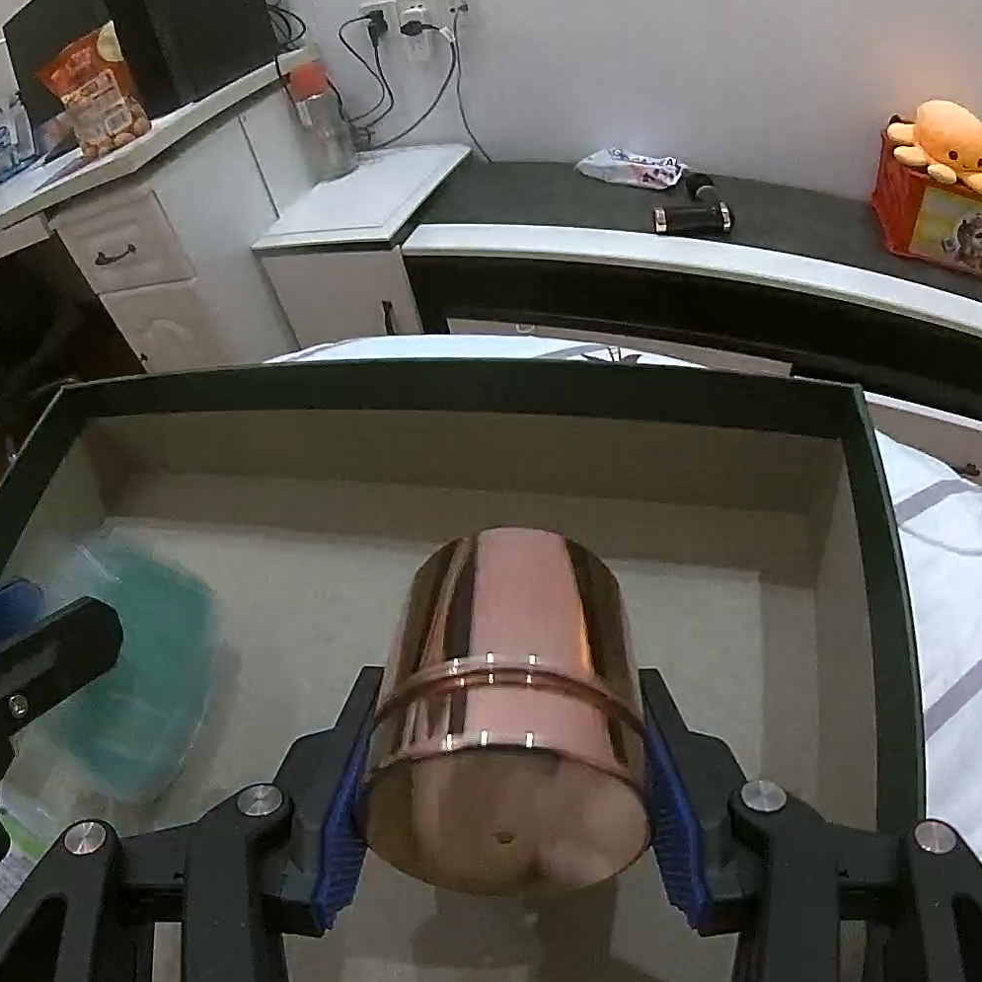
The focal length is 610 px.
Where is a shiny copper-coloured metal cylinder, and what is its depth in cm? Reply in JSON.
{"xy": [508, 772], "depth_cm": 7.7}
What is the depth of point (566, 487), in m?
0.186
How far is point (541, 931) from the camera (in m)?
0.125
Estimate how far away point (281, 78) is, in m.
0.862
